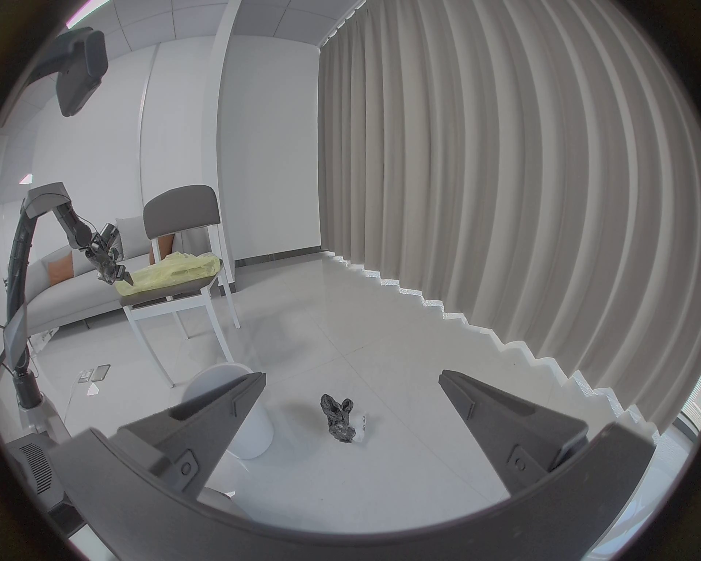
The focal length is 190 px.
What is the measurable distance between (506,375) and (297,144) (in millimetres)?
2765

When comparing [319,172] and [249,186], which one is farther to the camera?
[319,172]

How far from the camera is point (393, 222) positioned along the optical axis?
139.4cm

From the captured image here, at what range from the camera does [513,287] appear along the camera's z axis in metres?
0.736

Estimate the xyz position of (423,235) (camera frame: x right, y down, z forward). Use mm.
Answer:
(500, -311, 1228)

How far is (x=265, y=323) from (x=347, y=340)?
51.6 centimetres

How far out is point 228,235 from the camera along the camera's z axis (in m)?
1.752

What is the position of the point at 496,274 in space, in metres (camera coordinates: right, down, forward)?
(0.735, -0.034, 0.809)

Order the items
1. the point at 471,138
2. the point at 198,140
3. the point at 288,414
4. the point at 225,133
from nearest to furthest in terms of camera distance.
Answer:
the point at 288,414
the point at 471,138
the point at 198,140
the point at 225,133

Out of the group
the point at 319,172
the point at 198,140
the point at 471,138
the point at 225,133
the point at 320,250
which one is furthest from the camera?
the point at 320,250

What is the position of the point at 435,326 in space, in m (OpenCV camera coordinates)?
(0.489, 0.262, 1.021)

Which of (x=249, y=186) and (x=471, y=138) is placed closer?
(x=471, y=138)

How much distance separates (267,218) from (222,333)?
1744mm

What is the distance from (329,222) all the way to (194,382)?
6.948 ft

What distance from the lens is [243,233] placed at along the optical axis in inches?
76.53

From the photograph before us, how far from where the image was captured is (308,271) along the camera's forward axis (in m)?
1.893

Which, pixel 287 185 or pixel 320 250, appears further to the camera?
pixel 320 250

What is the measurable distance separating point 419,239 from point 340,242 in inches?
41.80

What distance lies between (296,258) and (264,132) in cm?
156.0

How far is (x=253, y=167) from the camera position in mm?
1756

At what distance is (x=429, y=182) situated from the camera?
1.085 metres

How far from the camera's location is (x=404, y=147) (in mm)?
1106

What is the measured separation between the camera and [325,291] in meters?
1.472
